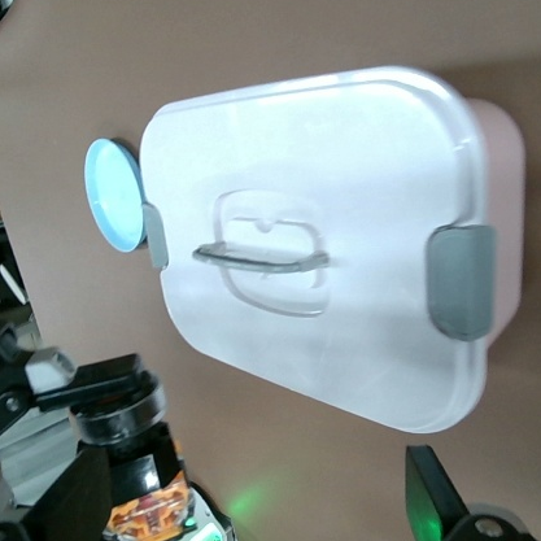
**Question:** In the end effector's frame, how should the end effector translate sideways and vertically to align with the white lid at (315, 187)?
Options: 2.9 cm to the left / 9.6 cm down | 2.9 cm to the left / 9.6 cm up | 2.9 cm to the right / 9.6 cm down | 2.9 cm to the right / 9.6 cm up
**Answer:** 2.9 cm to the right / 9.6 cm up

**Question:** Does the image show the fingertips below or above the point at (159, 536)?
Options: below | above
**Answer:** above

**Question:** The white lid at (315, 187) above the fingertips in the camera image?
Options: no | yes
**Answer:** yes

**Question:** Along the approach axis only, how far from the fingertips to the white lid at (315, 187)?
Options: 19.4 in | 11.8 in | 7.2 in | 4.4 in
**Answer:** 7.2 in

